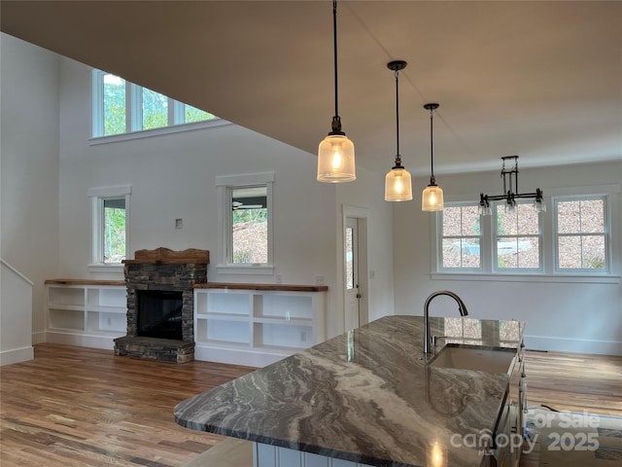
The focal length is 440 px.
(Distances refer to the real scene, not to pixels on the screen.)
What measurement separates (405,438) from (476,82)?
2368 mm

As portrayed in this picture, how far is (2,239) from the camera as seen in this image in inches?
270

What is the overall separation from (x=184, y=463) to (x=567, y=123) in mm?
4125

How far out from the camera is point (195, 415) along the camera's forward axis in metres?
1.48

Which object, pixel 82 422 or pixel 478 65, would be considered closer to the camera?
pixel 478 65

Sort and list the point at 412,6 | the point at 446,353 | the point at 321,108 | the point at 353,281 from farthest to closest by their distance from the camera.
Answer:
the point at 353,281
the point at 321,108
the point at 446,353
the point at 412,6

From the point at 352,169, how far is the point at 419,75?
3.75ft

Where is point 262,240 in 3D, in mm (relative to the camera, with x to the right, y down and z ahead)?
(-650, 99, 5988)

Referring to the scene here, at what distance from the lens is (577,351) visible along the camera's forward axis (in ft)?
20.1

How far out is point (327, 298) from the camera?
545cm

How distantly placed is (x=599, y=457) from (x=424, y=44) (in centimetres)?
316

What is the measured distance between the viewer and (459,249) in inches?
274

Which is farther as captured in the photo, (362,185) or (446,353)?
(362,185)

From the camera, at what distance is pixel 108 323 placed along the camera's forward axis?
7250mm

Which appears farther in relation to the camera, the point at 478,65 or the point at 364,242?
the point at 364,242

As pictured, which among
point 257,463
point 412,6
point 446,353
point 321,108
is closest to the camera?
point 257,463

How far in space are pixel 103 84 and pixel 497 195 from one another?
6.74 metres

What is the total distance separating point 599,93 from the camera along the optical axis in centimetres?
313

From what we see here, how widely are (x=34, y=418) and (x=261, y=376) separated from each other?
10.5 feet

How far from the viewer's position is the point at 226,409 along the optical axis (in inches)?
60.4

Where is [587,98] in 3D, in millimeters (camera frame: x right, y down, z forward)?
(2016, -982, 3230)

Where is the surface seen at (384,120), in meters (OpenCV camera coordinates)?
(0.61, -0.95, 3.71)

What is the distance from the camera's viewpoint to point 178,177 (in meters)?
6.54
